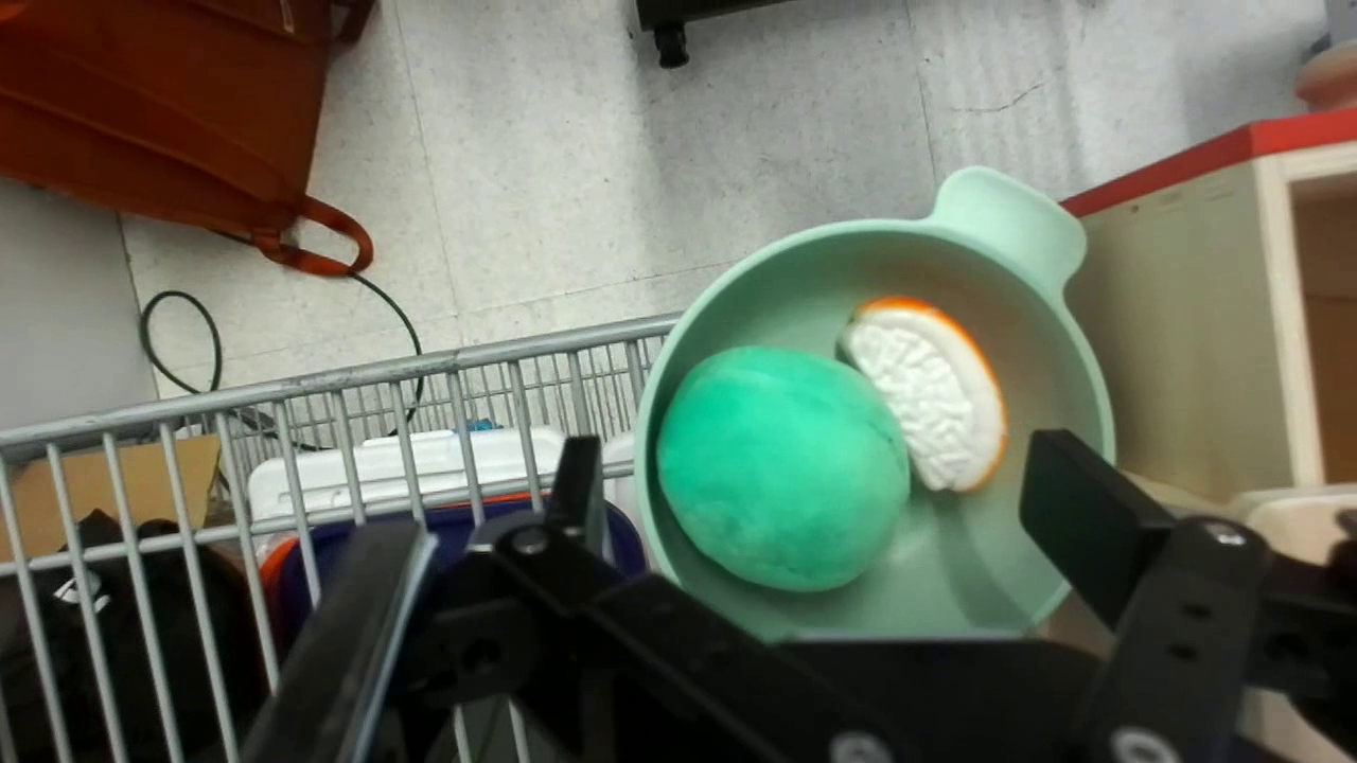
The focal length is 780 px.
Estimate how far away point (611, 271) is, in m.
0.946
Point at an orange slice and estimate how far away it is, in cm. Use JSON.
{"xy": [933, 392], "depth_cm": 20.9}
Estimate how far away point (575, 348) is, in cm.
24.8
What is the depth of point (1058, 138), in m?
0.910
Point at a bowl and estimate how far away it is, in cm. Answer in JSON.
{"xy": [848, 266], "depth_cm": 20.6}
